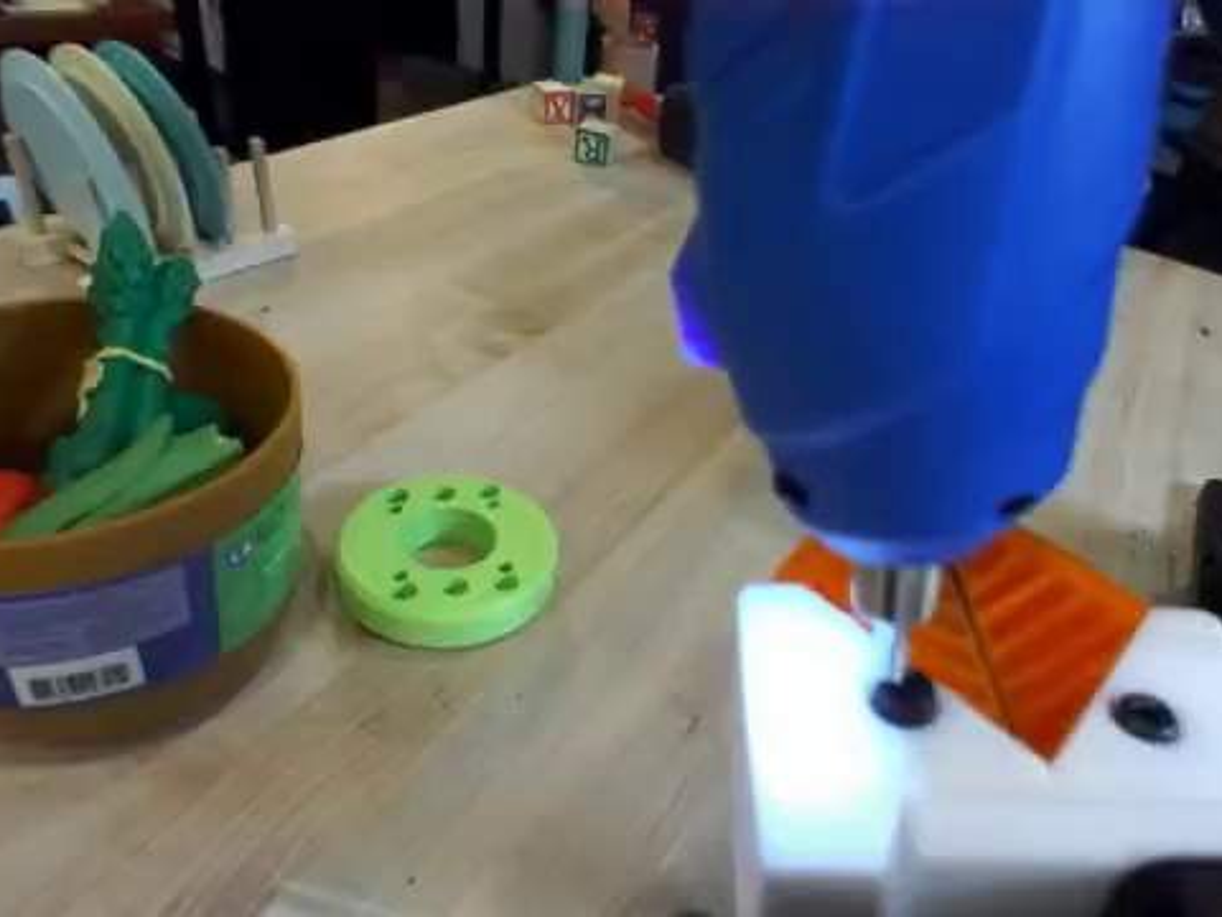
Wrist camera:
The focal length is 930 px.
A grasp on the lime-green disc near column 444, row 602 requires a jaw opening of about 8 centimeters.
